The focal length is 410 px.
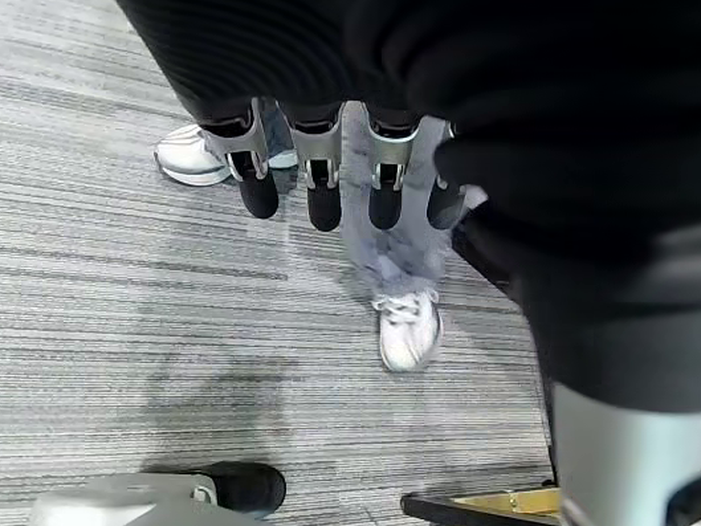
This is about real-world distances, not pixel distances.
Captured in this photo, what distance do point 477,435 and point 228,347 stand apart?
0.407 metres

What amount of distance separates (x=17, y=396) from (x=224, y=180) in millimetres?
397

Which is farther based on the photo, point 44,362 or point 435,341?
point 435,341

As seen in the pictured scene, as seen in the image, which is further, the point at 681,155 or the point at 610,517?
the point at 610,517

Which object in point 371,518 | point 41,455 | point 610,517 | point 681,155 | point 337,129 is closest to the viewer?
point 681,155

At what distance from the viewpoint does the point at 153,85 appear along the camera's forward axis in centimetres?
70.0

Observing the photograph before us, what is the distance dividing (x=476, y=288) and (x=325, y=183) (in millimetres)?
635

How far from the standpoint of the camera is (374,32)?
0.209ft

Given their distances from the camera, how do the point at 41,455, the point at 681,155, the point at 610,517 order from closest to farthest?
the point at 681,155
the point at 610,517
the point at 41,455

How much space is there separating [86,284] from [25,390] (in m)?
0.145

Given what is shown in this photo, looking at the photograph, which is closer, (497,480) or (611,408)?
(611,408)

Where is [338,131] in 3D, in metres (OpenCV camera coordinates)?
(-0.004, -0.048, 0.158)

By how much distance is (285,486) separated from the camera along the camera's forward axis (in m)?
0.505

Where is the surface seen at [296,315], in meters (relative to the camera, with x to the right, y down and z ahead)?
(-0.082, 0.080, 0.618)

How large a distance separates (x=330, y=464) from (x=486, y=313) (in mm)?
386

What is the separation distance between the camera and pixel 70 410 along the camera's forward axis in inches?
19.06

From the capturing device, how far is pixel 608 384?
0.059 meters

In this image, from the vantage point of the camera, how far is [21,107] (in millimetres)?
611

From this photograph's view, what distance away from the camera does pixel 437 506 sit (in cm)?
48.6

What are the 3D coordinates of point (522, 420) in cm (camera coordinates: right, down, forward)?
(28.8, 26.4, 67.2)

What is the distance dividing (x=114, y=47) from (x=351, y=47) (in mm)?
803

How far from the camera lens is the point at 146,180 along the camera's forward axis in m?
0.628

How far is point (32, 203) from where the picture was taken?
56.4 centimetres
